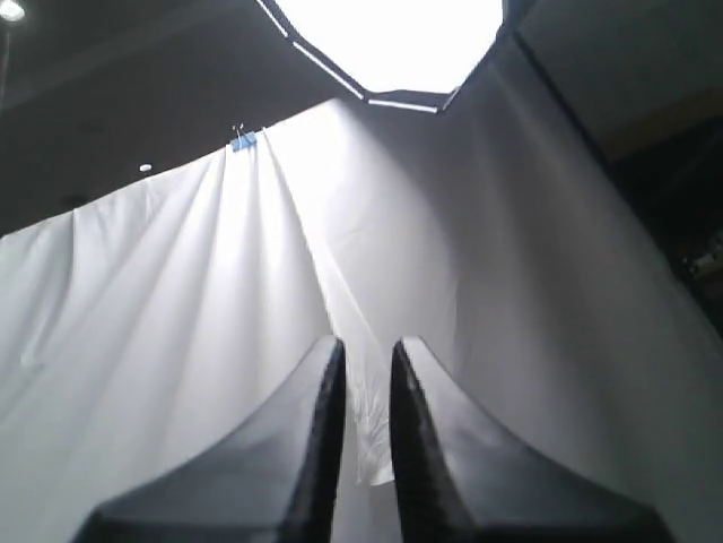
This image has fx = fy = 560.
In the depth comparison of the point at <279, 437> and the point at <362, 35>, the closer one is the point at <279, 437>.
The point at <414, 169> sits 1008 mm from the camera.
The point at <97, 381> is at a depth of 924 mm.
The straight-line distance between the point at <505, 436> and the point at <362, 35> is 896 mm.
